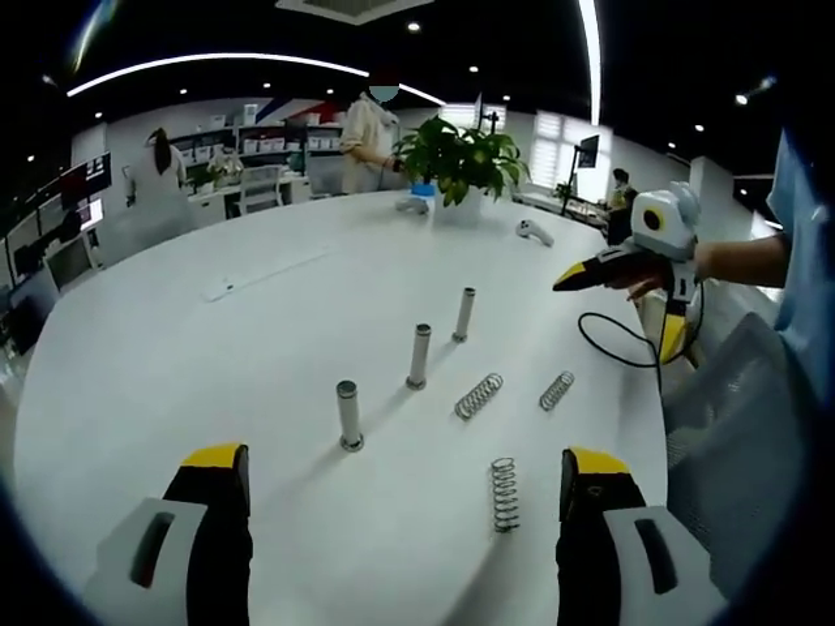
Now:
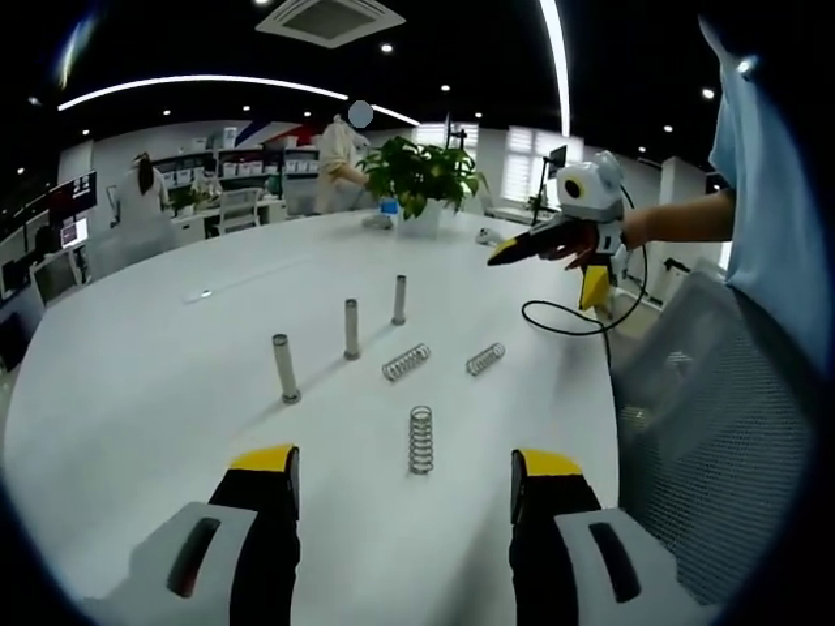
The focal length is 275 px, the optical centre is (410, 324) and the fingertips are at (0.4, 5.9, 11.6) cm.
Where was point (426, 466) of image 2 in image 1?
[510, 522]
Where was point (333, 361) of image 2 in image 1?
[395, 392]
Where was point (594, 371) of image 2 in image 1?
[649, 401]
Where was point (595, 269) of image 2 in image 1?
[674, 319]
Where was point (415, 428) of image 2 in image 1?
[496, 479]
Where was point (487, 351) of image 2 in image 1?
[557, 381]
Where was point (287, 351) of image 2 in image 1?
[355, 403]
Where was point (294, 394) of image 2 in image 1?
[356, 440]
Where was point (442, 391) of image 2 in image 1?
[517, 430]
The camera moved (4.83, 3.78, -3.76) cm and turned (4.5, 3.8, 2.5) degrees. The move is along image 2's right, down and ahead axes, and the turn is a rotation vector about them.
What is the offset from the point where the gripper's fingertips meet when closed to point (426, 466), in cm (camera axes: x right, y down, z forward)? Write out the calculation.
Match in image 1: (510, 522)
Lens distortion: too large to triangulate
Depth: about 16.2 cm
Right of the camera: about 1.0 cm
Down from the camera: about 9.2 cm
From the fingertips = (right, down, depth) - fingertips = (1.0, 9.2, 16.2) - (0.4, 5.9, 11.6) = (0.6, 3.3, 4.6) cm
Would closing now pinch that exact spot? no
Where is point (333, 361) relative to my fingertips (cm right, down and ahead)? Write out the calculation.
Match in image 1: (395, 392)
Lens distortion: small
Corrected for the turn = (395, 392) rotated by (-4.5, -3.8, -2.5) degrees = (380, 417)
Parallax in y = 417 - 361 = 56 px
Pixels from centre = 417 - 324 = 93 px
Depth = (focal length * move down - pixels from centre * move ahead) / parallax = (275 * 3.78 - 93 * (-3.76)) / 56 = (1039.5 - (-349.68)) / 56 = 1389.18 / 56 = 24.8 cm
Right of the camera: about -7.2 cm
Down from the camera: about 3.5 cm
From the fingertips = (right, down, depth) - fingertips = (-7.2, 3.5, 24.8) - (0.4, 5.9, 11.6) = (-7.6, -2.4, 13.2) cm
Would closing now pinch that exact spot? no
